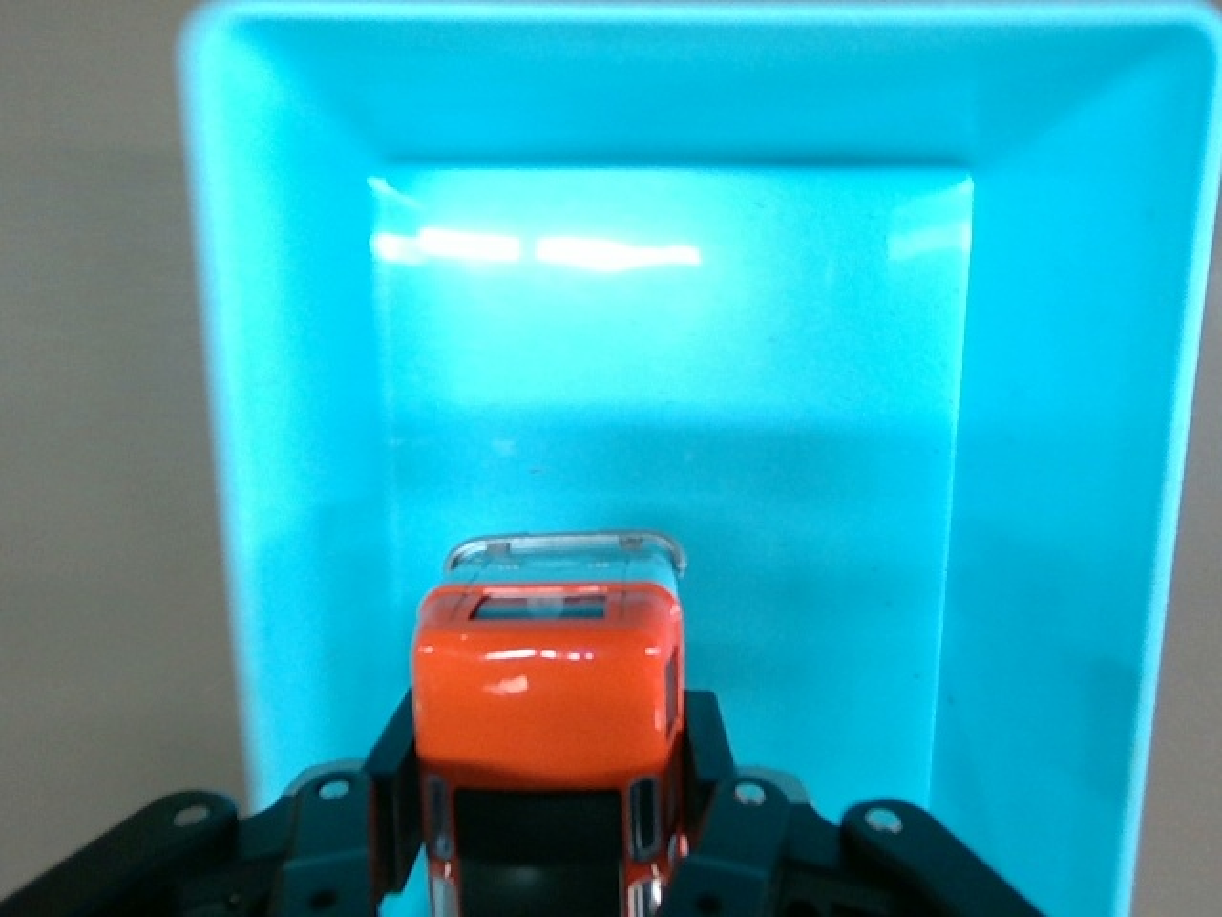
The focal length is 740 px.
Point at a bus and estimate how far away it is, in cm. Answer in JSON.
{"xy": [548, 635], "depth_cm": 11.8}
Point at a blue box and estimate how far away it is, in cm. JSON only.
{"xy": [821, 295], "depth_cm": 27.5}
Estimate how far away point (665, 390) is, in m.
0.279
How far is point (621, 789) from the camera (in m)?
0.118
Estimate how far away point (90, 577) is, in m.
0.288
